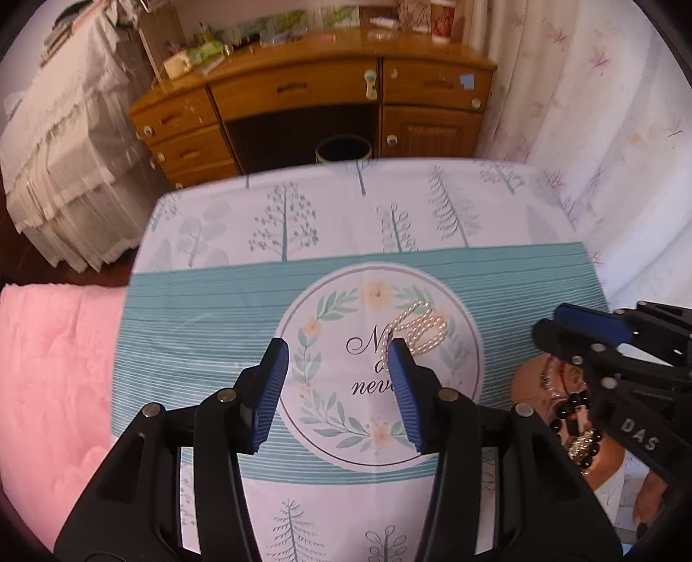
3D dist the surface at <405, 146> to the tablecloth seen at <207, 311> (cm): 78.0
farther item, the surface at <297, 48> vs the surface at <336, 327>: surface at <297, 48>
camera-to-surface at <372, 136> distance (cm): 76.8
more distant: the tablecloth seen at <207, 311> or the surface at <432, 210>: surface at <432, 210>
